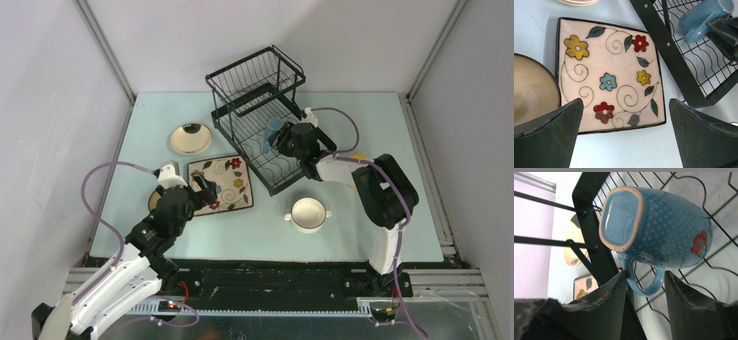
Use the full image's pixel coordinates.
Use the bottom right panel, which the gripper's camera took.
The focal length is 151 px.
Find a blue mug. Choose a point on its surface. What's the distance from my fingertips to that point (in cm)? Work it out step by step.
Where the fingertips would meet: pixel (645, 274), depth ≈ 14.9 cm
Blue mug: pixel (660, 231), depth ≈ 11.1 cm
Forward = object depth − fingertip depth = 11.1 − 14.9 = -3.8 cm
Right of the fingertips ≈ 1.2 cm
Down from the fingertips ≈ -3.6 cm
Distance = √(forward² + right² + down²) = √((-3.8)² + 1.2² + (-3.6)²) = 5.4 cm
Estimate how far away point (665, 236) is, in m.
0.113
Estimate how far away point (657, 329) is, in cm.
21.6
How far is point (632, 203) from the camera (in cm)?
11.0
